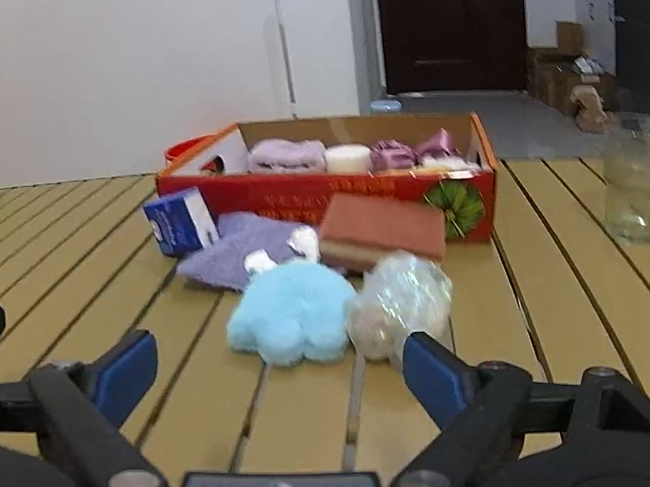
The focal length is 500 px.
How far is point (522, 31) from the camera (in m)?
3.338
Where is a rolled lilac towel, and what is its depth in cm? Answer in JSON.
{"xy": [286, 154], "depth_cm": 61.7}
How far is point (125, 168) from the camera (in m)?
2.011
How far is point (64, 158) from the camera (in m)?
2.061
